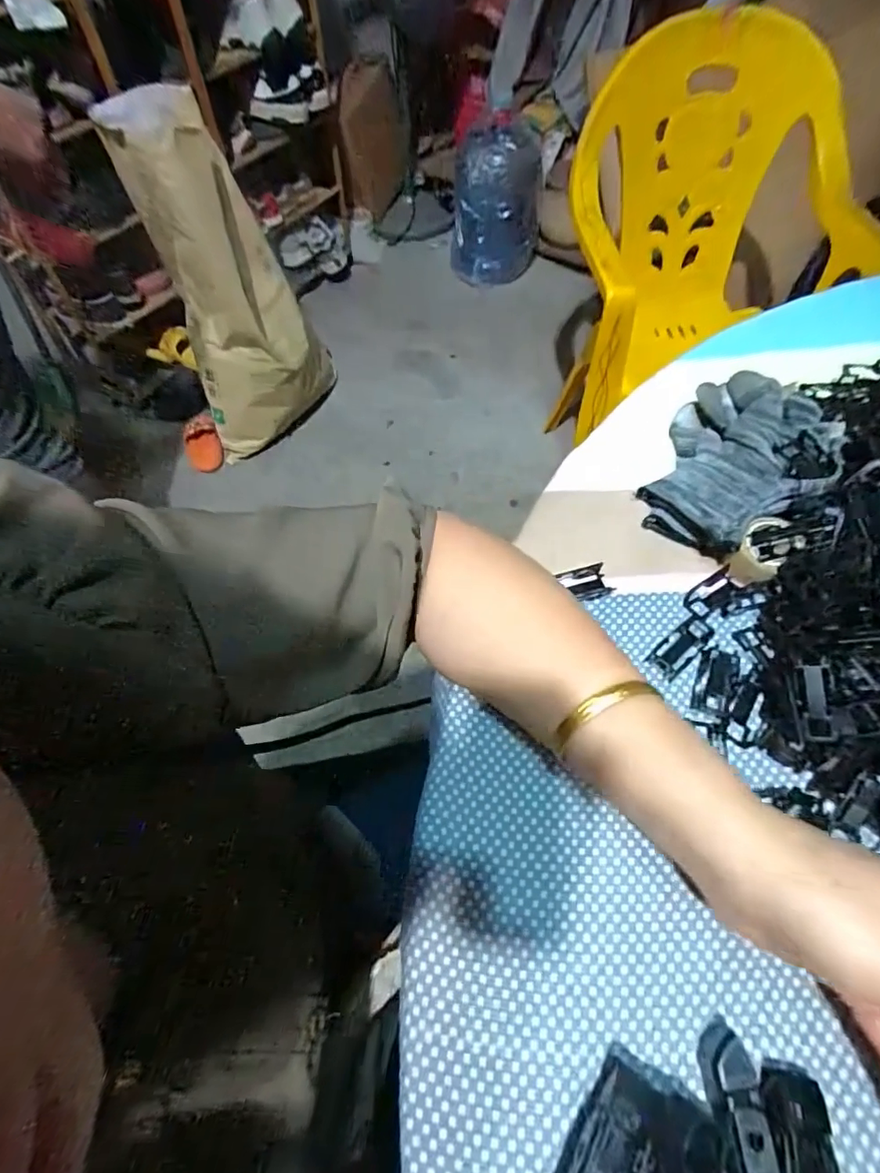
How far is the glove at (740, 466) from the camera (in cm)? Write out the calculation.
Endpoints: (786, 387), (702, 555)
Real span: about 12.4 cm
Apparent span = sqrt((786 - 702)^2 + (555 - 387)^2) = 188 px
Focal length: about 540 px
Distance from the camera = focal length * real span / apparent span = 540 * 12.4 / 188 = 35.6 cm
